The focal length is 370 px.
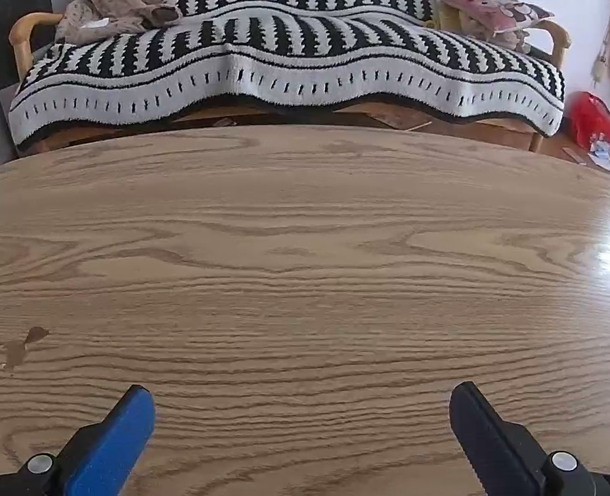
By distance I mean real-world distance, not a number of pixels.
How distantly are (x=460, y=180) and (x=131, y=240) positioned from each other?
314 mm

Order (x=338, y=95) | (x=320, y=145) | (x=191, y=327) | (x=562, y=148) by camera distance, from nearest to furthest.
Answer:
(x=191, y=327), (x=320, y=145), (x=338, y=95), (x=562, y=148)

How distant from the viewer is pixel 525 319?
0.22m

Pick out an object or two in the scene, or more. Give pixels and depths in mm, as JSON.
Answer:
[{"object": "red bag", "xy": [591, 119], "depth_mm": 1659}, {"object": "wooden table", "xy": [296, 268], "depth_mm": 247}, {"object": "small brown stain", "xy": [23, 347], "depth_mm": 185}, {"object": "striped sofa", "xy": [290, 55], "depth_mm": 788}]

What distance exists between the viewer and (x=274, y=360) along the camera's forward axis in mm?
194

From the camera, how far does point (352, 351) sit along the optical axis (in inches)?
7.91

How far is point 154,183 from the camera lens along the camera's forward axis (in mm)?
321

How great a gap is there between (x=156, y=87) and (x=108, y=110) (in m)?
0.14

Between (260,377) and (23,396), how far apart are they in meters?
0.15

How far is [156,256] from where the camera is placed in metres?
0.25

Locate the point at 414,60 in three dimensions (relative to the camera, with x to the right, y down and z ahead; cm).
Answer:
(28.0, -48.8, 82.6)

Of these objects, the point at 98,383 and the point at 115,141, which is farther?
the point at 115,141

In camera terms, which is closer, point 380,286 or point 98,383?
point 98,383

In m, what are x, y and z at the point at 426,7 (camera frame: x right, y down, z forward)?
(0.477, -0.964, 1.166)

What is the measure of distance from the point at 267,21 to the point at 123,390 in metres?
0.96

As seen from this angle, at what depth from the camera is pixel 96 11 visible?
91.2 centimetres

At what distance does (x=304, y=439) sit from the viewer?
0.16 meters

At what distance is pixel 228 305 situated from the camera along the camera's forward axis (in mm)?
221
